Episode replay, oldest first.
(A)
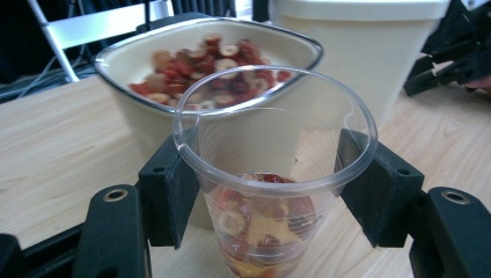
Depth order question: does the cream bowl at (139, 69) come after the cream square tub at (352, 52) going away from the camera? no
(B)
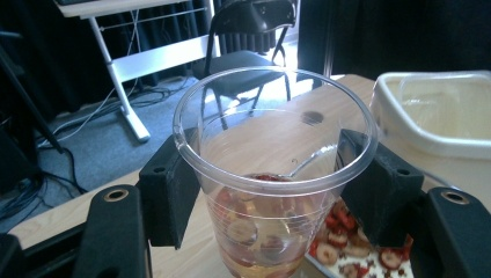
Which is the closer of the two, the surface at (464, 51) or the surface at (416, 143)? the surface at (416, 143)
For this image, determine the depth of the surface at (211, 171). approx. 6.9cm
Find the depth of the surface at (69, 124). approx. 172.3cm
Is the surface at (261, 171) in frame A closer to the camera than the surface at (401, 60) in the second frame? yes
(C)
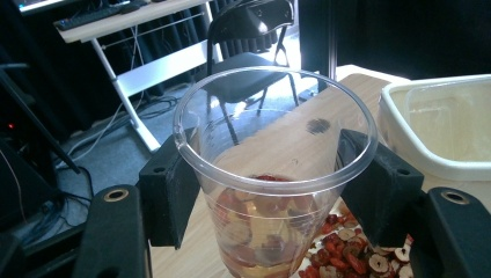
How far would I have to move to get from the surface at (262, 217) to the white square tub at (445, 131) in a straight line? approx. 37.9cm
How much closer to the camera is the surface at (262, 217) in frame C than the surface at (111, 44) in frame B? 162.5cm
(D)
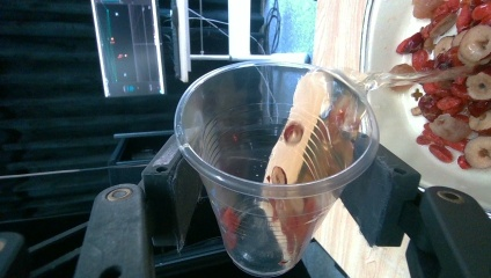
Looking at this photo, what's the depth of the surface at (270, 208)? approx. 7.1cm
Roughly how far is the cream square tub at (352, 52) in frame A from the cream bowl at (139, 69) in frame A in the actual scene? approx. 19.9cm
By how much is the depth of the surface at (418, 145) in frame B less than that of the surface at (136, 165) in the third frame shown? 125.4cm
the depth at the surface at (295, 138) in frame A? approx. 13.9cm
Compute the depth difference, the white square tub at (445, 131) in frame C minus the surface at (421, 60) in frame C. approx. -97.1cm
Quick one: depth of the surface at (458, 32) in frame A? approx. 34.4cm
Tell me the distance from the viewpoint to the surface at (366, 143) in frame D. approx. 8.0cm
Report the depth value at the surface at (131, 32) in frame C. approx. 171.3cm
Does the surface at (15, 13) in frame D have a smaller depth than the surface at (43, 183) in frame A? no
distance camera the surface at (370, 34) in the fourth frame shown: approx. 16.2cm
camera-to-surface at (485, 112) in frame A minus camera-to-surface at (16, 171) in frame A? approx. 6.4cm
